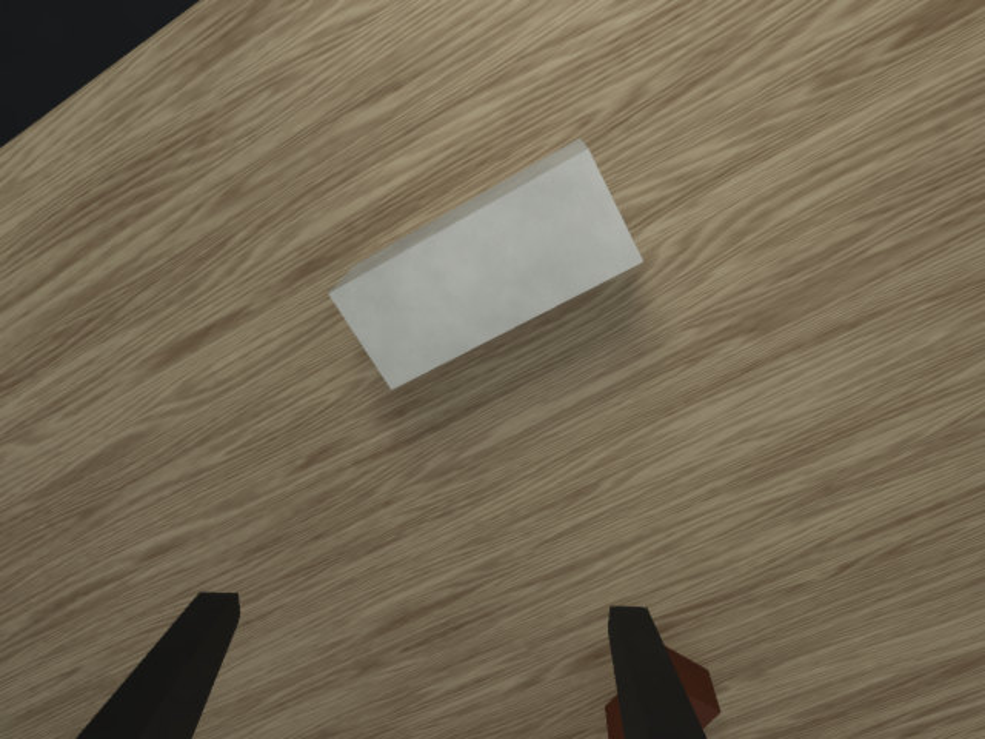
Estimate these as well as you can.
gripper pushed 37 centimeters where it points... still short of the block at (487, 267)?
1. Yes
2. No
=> 2. No
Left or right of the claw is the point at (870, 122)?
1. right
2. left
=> 1. right
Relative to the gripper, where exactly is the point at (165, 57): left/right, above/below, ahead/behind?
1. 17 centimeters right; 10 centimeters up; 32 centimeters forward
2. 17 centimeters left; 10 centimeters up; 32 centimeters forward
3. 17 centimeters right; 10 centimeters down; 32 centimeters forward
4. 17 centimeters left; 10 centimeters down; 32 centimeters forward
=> 2. 17 centimeters left; 10 centimeters up; 32 centimeters forward
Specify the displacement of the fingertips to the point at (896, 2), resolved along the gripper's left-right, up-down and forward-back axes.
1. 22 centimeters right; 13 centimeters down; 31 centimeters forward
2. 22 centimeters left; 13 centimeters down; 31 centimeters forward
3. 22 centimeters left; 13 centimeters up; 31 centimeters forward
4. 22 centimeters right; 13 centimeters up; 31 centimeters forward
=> 4. 22 centimeters right; 13 centimeters up; 31 centimeters forward
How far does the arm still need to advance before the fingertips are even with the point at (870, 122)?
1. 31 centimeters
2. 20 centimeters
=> 1. 31 centimeters
